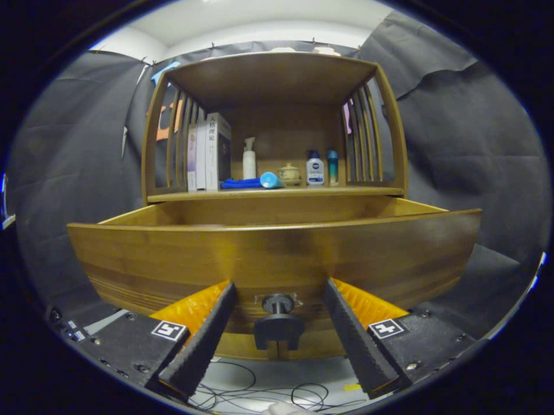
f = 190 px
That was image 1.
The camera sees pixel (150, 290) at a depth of 14 cm.
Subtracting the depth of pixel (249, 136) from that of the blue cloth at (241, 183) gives -10 cm.
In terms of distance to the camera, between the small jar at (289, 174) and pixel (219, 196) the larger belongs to the small jar at (289, 174).
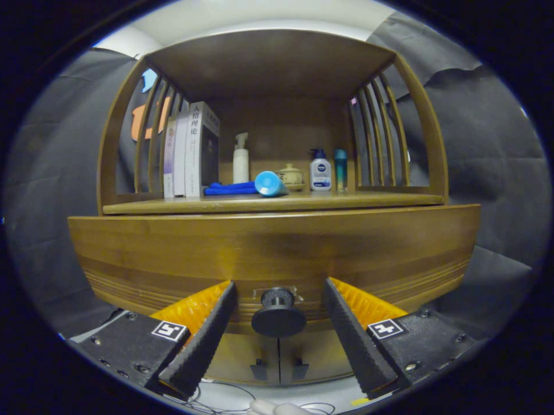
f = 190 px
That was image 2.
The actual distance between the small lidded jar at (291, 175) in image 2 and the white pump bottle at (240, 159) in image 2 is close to 15 cm.
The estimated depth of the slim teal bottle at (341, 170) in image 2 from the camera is 53 cm.
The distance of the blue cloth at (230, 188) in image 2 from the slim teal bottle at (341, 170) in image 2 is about 33 cm.
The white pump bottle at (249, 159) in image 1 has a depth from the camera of 61 cm.
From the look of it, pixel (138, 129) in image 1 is 87 cm from the camera.
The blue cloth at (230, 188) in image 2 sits 42 cm from the camera.
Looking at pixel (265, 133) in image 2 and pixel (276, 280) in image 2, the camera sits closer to pixel (276, 280) in image 2.
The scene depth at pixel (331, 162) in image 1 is 62 cm.
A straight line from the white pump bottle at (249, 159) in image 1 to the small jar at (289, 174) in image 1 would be 15 cm long.
